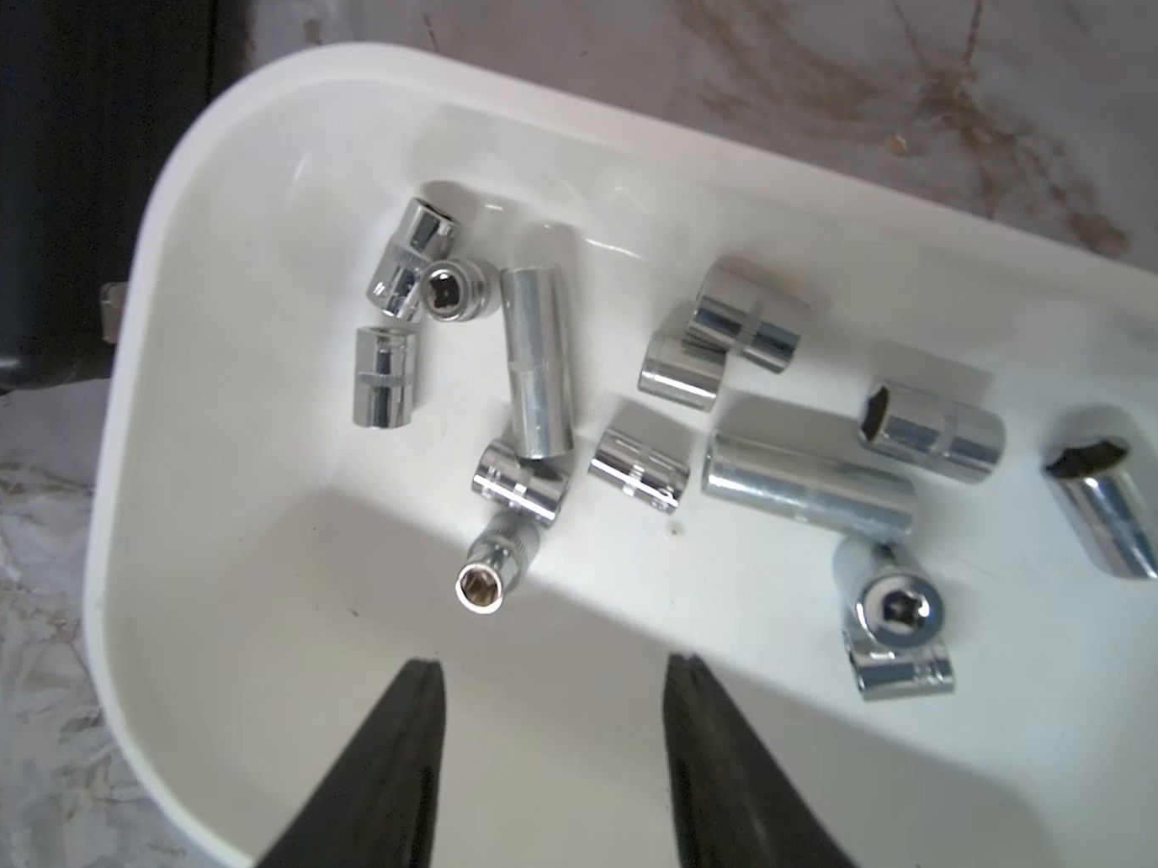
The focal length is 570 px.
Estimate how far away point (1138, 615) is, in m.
0.136
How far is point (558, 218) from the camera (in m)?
0.153
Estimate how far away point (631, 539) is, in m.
0.164
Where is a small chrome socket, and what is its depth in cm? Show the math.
Position in the image: (947, 436)
Edge pixels: (921, 467), (943, 397)
Span in the image = sqrt((943 - 921)^2 + (467 - 397)^2) = 73 px
Actual span ≈ 1.6 cm
Depth = focal length * actual span / span in the image = 570 * 1.6 / 73 = 12.5 cm
